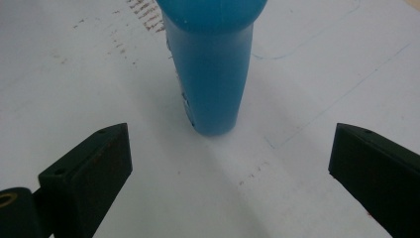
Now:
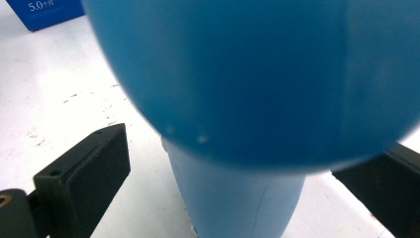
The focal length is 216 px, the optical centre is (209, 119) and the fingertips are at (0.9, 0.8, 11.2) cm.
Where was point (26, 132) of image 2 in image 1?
[49, 53]
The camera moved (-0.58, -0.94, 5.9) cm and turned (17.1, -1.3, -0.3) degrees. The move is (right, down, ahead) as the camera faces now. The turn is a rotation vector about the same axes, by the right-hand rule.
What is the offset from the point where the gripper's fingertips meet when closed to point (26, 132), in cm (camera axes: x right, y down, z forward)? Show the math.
Same point in image 1: (49, 53)
Lens distortion: small
With the camera's turn undone = (49, 53) rotated by (-17.1, 1.3, 0.3) degrees = (63, 119)
Disparity in x = 63 - 26 = 37 px
Pixels from centre = 63 - 209 = -146 px
Depth = (focal length * move right - pixels from centre * move ahead) / disparity = (216 * (-0.58) - (-146) * 5.9) / 37 = (-125.28 - (-861.4)) / 37 = 736.12 / 37 = 19.9 cm
Right of the camera ~ -17.1 cm
Down from the camera ~ 1.2 cm
Offset = (right, down, depth) - fingertips = (-17.1, 1.2, 19.9) - (0.9, 0.8, 11.2) = (-18.0, 0.4, 8.7) cm
Between the fingers? no
